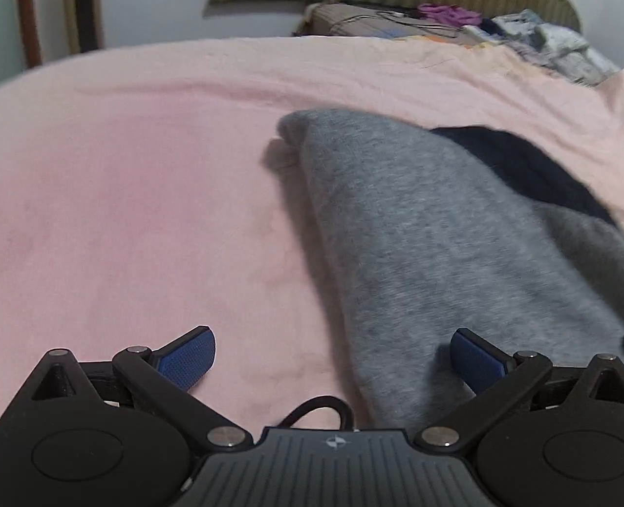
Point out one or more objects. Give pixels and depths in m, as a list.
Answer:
- small grey knit garment (417, 236): 0.178 m
- pink bed sheet (119, 210): 0.236 m

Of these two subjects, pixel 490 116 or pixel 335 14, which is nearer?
pixel 490 116

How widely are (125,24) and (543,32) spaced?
1.556 m

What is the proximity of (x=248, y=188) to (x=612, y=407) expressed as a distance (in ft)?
0.815

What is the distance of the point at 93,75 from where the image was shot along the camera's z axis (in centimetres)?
42.9

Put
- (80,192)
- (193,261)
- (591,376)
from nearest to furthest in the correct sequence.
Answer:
(591,376) → (193,261) → (80,192)

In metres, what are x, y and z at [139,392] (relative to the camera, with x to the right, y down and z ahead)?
(-0.041, 0.033, 0.075)

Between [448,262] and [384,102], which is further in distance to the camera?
[384,102]

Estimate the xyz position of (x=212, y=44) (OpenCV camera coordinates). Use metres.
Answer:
(-0.174, -0.353, 0.534)

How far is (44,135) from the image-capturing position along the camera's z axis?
310 mm

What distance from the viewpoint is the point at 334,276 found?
0.606ft

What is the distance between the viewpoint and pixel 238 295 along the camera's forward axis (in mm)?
196

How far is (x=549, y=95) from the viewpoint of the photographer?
507mm

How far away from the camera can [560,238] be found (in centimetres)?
19.8

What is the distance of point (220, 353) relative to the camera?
0.560 feet

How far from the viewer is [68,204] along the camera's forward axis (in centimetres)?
23.7

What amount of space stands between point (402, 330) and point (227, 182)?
0.569 ft

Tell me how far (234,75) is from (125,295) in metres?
0.333
